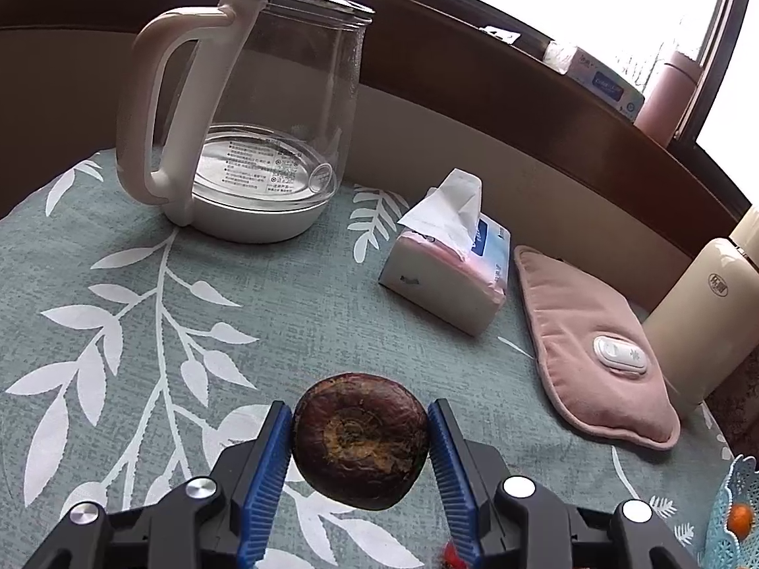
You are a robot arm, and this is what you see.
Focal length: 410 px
With two side-by-side cameras at this spot, which would have the bigger pixel offset between views: the tissue pack seen at <456, 286> or the dark brown round fruit seen at <362, 441>?
Answer: The dark brown round fruit.
Is the claim 'the dark brown round fruit seen at <362, 441> is nearer the camera than the tissue pack seen at <456, 286>' false?
Answer: No.
With image rows numbered from the top starting at zero, is the row number of the dark brown round fruit seen at <362, 441> larger than that of the tissue pack seen at <456, 286>?
Answer: Yes.
